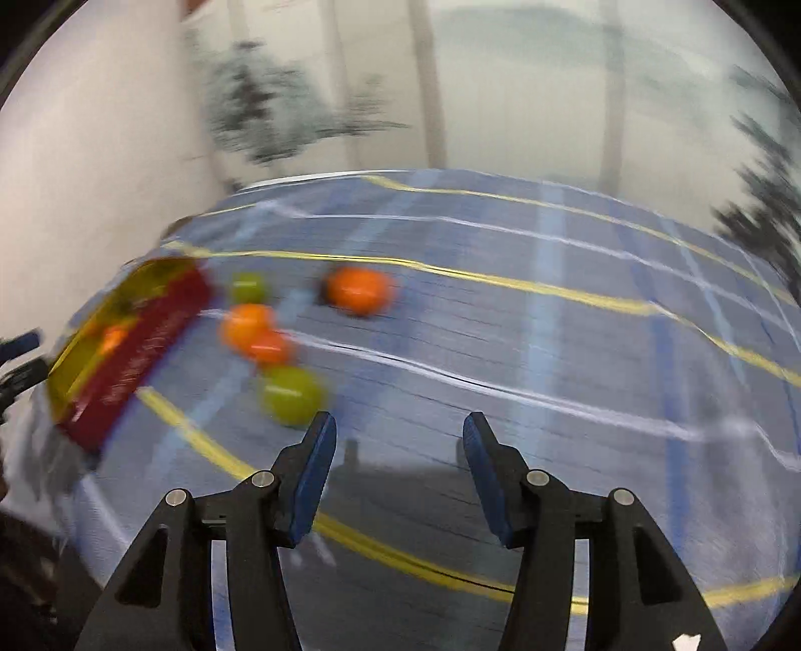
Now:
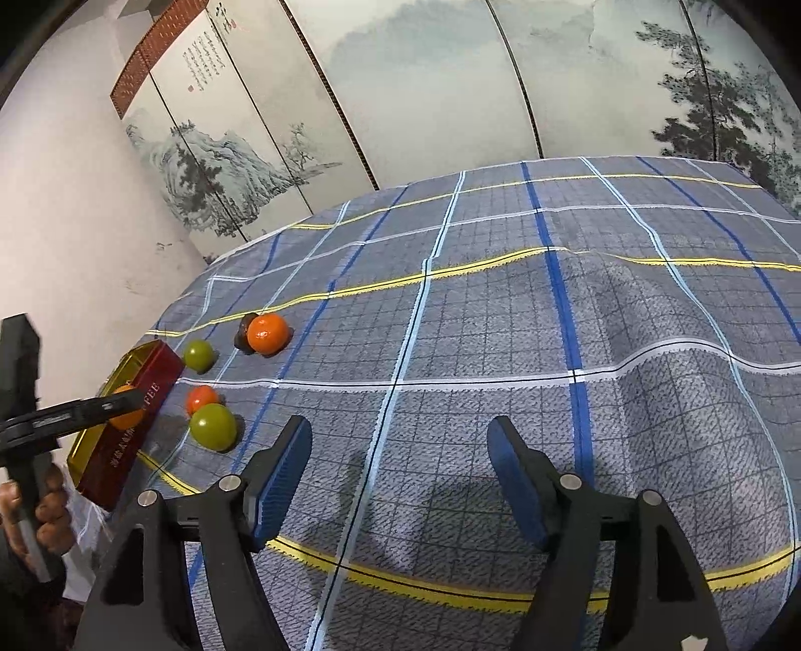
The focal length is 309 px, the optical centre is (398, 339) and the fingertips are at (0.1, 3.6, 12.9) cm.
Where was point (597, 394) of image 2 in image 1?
[684, 448]
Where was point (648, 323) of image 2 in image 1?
[721, 399]
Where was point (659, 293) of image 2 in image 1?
[727, 374]
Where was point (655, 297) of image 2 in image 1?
[727, 379]
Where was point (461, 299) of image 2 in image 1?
[576, 324]
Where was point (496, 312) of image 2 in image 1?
[609, 348]
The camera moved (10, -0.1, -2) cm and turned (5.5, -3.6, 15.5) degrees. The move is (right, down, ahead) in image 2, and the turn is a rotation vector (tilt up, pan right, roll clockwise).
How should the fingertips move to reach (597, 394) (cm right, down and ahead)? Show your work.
Same point in image 1: (684, 448)
Lens distortion: too large to triangulate
Depth ≈ 12.6 cm
Right of the camera ≈ 9.7 cm
Down from the camera ≈ 2.7 cm
Offset = (right, down, depth) - fingertips = (9.7, 2.7, 12.6) - (0.1, 3.6, 12.9) = (9.6, -0.9, -0.3) cm
If I closed now, would that point be between the fingertips? no
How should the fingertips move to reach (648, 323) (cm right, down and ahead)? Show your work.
Same point in image 1: (721, 399)
Lens distortion: too large to triangulate
Depth ≈ 12.0 cm
Right of the camera ≈ 12.8 cm
Down from the camera ≈ -0.8 cm
Offset = (right, down, depth) - fingertips = (12.8, -0.8, 12.0) - (0.1, 3.6, 12.9) = (12.7, -4.4, -0.9) cm
If I closed now, would that point be between the fingertips? no
